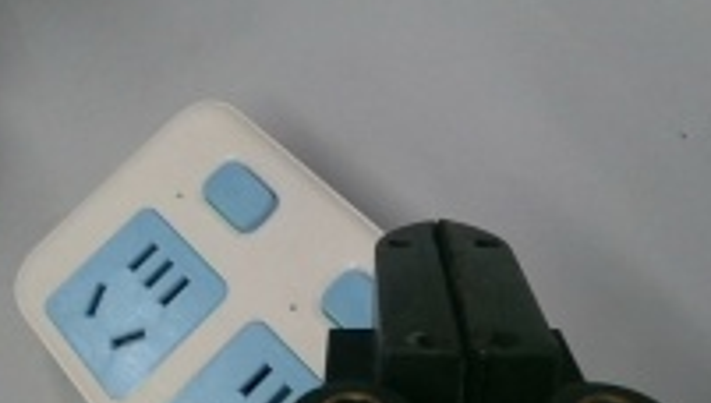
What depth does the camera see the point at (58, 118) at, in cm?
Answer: About 24.5 cm.
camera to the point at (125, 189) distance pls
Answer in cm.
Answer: I'd say 18.8 cm.
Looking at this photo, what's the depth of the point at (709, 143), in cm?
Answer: The point at (709, 143) sits about 18.6 cm away.
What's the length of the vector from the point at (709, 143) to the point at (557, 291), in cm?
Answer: The distance is about 5.3 cm.
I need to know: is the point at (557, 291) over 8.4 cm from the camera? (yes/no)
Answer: Yes.
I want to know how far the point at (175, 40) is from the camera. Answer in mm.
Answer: I'd estimate 247 mm.
